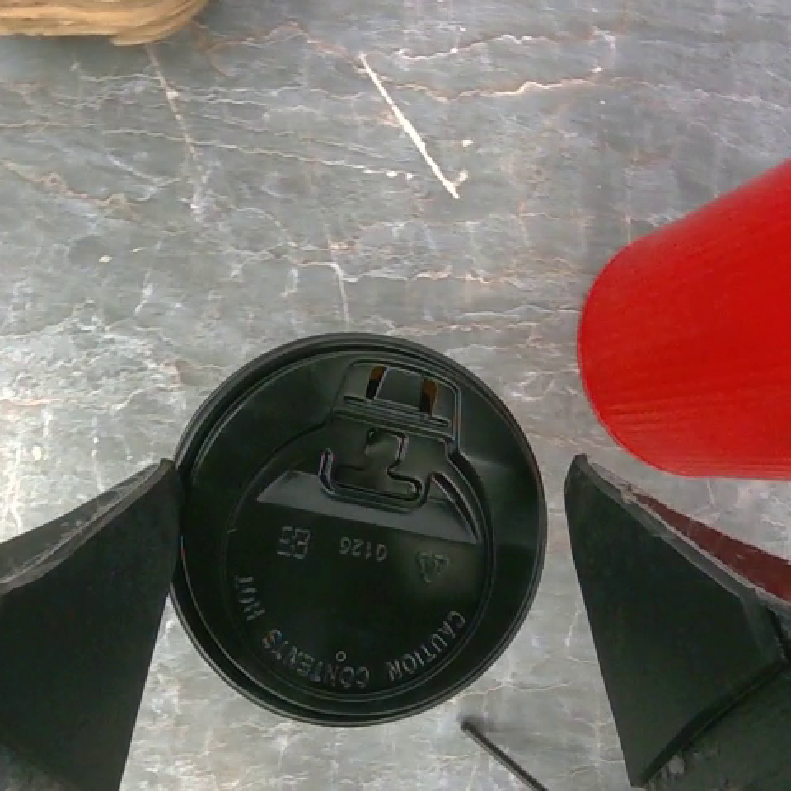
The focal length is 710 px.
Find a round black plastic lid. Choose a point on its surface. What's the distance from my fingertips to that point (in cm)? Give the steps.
Where the fingertips would meet: pixel (372, 478), depth ≈ 15.0 cm
Round black plastic lid: pixel (361, 514), depth ≈ 15.0 cm
Forward = object depth − fingertip depth = 15.0 − 15.0 = 0.0 cm
Right of the fingertips ≈ -0.2 cm
Down from the fingertips ≈ 0.8 cm
Distance = √(forward² + right² + down²) = √(0.0² + (-0.2)² + 0.8²) = 0.8 cm
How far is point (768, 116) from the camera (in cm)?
31.7
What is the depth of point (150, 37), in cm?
23.3
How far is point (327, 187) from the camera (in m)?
0.280
